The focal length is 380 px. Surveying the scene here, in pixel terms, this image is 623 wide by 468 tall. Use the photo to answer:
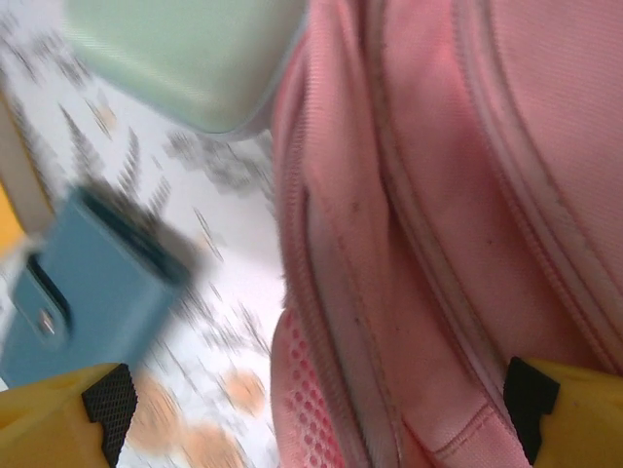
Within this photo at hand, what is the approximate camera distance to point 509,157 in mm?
85

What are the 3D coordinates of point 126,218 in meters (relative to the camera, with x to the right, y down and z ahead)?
(-0.086, -0.007, 0.173)

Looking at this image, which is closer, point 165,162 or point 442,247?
point 442,247

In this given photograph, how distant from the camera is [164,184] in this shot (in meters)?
0.165

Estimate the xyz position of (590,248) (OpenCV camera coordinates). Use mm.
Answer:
(59, 3, 80)

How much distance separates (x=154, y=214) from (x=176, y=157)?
28 millimetres

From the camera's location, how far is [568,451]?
0.072 meters

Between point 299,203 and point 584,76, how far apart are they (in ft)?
0.217

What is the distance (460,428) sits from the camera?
0.103 metres

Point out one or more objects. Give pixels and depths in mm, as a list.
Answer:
- bag (458, 195): 93 mm

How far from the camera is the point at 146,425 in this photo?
18.0 cm

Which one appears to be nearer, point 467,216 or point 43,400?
point 43,400

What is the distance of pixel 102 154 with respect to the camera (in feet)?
0.571

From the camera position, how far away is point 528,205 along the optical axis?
0.279 feet

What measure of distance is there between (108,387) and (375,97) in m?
0.092

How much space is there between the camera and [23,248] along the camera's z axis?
0.585ft

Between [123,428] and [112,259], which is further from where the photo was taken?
[112,259]

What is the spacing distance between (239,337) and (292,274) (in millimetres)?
84
